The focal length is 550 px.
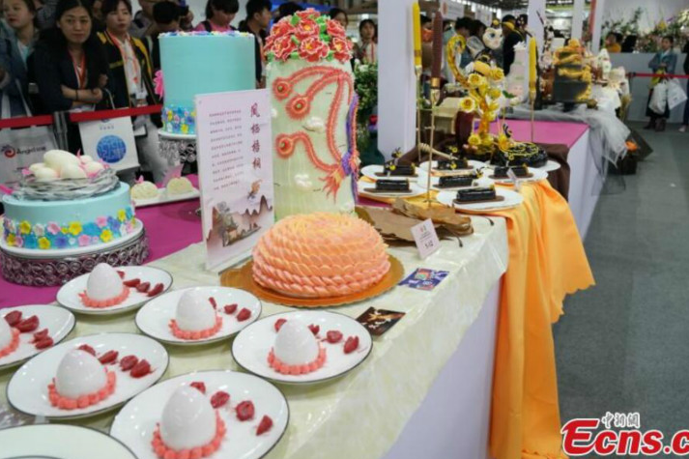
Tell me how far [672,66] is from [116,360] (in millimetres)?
9589

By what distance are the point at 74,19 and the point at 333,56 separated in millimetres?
1584

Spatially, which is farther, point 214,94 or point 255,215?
point 255,215

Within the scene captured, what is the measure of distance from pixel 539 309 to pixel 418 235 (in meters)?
0.59

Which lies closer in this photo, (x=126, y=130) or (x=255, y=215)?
(x=255, y=215)

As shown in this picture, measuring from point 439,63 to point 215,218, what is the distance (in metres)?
0.63

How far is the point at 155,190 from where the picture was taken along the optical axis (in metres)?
1.41

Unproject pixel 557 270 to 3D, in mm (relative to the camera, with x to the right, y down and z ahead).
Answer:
(645, 123, 1677)

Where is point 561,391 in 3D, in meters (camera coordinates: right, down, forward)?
(0.74, 0.55, 1.88)

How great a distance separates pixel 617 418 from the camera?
1750 millimetres

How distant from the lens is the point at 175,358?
2.23ft

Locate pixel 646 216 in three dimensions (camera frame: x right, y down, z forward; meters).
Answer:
(2.12, -0.09, 3.86)

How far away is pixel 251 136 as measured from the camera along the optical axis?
977 millimetres

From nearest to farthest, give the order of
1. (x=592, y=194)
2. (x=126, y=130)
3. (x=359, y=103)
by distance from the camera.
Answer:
1. (x=359, y=103)
2. (x=126, y=130)
3. (x=592, y=194)

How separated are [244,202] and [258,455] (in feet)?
1.87

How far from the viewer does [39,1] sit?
2692 millimetres

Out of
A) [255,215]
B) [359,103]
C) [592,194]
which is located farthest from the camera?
[592,194]

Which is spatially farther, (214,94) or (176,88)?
(176,88)

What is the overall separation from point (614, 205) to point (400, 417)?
13.0ft

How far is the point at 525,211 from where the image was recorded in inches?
54.7

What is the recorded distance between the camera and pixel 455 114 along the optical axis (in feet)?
6.46

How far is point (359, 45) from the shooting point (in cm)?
528

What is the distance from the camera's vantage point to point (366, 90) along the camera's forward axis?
1.97 metres
